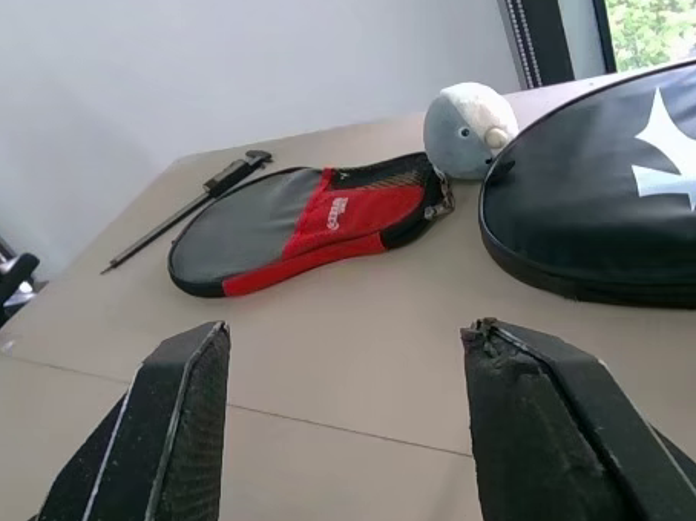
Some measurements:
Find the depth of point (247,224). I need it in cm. 55.0 cm
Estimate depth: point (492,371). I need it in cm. 8.7 cm
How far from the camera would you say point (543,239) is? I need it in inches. 14.3 in
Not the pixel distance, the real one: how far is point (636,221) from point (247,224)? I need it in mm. 325 mm
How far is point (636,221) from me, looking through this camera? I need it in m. 0.334 m
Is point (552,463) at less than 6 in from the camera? yes
